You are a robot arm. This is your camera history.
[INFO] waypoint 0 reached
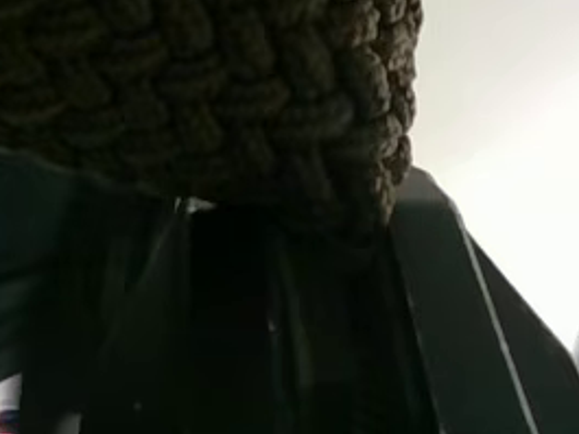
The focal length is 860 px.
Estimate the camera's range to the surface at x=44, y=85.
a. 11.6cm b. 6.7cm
b.

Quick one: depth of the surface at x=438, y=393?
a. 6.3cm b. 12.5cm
a.

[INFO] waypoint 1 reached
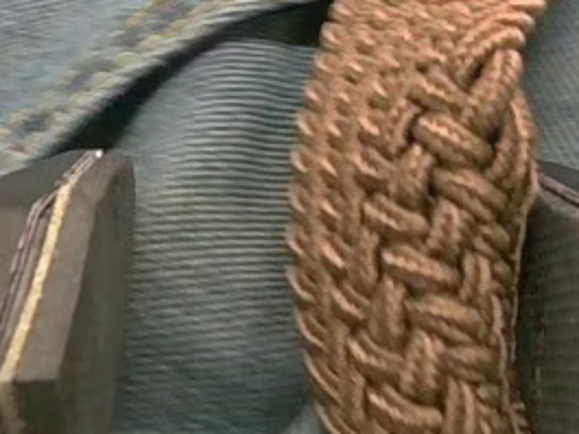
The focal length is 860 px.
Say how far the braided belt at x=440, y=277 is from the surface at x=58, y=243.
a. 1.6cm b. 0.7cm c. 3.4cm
c.

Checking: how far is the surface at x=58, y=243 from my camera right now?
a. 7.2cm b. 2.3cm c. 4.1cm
a.

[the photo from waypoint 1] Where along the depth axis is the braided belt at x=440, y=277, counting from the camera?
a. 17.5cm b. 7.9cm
b.

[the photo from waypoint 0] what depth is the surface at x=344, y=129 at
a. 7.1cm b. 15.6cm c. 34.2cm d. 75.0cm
a.

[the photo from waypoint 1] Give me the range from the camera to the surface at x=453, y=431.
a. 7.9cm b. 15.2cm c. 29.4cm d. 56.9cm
a.

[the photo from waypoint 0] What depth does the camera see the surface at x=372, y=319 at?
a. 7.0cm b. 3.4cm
a.

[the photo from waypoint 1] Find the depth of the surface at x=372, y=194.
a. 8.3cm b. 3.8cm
a.

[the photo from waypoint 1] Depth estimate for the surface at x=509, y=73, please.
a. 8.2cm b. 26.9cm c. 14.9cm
a.

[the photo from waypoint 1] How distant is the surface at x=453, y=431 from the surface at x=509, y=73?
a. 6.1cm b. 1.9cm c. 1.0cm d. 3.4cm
d.

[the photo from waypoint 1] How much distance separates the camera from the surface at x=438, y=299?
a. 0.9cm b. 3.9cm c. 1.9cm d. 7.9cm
d.

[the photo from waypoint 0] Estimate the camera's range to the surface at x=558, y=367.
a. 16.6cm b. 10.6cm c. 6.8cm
c.

